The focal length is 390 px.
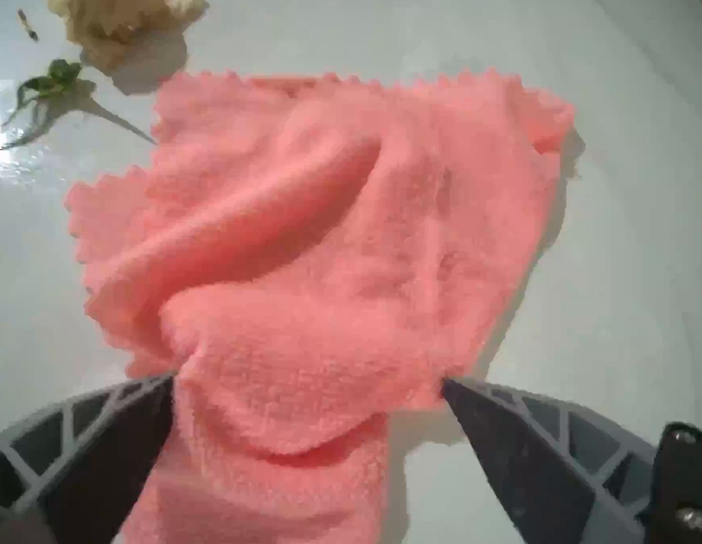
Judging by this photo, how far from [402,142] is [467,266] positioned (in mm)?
54

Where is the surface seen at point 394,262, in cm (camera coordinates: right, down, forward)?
(1.5, -0.3, 13.7)

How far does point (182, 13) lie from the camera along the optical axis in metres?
0.176

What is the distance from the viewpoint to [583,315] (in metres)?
0.164

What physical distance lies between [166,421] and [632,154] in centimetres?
27.1

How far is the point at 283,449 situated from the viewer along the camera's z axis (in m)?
0.102

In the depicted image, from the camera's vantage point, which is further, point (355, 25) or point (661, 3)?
point (661, 3)

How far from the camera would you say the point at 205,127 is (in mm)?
150

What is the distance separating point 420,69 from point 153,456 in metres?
0.206

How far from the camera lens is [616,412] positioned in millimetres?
150

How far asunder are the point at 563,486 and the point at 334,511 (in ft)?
0.204

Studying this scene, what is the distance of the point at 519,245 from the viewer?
0.517 ft

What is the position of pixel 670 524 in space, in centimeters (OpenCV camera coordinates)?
(4.6, 3.5, 4.5)

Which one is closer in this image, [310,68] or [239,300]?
[239,300]

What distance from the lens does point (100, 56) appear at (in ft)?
0.499

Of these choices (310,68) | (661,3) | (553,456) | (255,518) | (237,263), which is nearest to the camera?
(553,456)

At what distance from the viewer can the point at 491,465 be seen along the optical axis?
8.7 centimetres

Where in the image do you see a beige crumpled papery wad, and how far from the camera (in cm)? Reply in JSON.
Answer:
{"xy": [119, 12], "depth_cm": 14.5}
